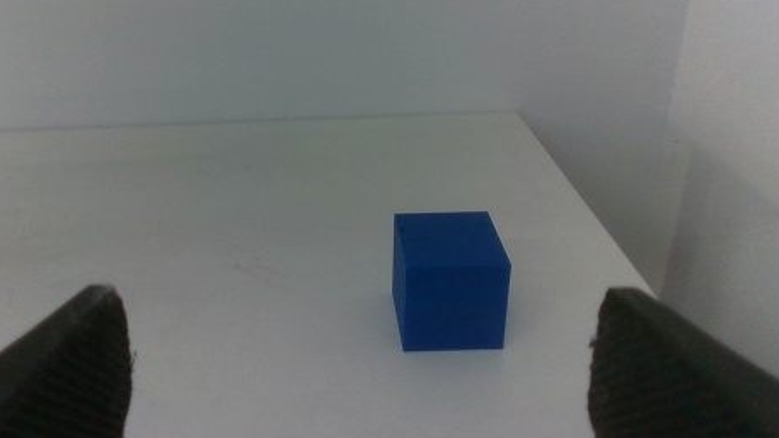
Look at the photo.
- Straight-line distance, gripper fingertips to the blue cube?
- About 10.0 inches
